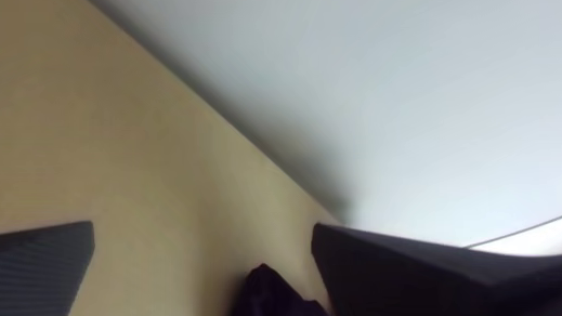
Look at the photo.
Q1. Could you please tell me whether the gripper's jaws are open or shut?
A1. Open

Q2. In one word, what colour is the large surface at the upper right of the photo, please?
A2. White

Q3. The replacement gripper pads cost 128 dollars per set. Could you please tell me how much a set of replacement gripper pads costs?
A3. 128 dollars

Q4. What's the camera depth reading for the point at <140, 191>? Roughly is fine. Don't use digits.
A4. Forty-three centimetres

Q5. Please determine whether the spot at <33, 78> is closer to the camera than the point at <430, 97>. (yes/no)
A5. Yes

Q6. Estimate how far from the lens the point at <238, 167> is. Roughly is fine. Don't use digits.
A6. Sixty-one centimetres

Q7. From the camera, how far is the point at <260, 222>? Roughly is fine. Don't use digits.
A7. Sixty-two centimetres

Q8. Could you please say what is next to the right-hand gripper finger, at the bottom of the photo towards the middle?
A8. A small, dark, pointed object is next to the right-hand gripper finger.

